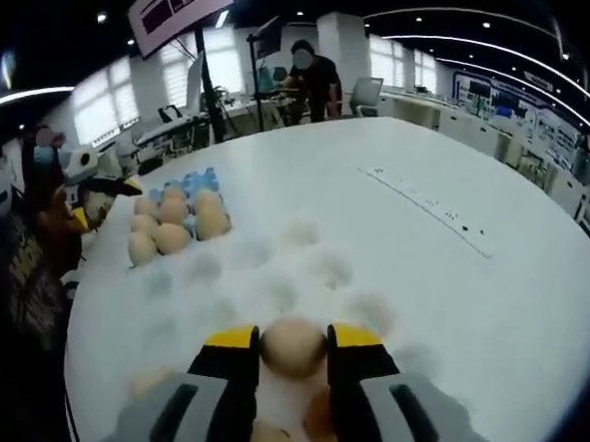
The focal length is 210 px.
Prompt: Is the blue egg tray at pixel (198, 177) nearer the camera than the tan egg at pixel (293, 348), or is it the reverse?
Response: tan egg

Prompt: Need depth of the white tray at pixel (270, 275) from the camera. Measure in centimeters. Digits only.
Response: 18

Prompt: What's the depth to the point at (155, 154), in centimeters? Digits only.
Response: 301

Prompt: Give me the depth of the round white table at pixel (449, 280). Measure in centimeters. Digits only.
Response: 17

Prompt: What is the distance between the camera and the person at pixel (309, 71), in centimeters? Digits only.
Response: 186

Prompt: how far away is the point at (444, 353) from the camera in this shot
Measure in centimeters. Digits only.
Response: 11

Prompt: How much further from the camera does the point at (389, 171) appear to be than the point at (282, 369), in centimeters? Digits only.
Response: 29

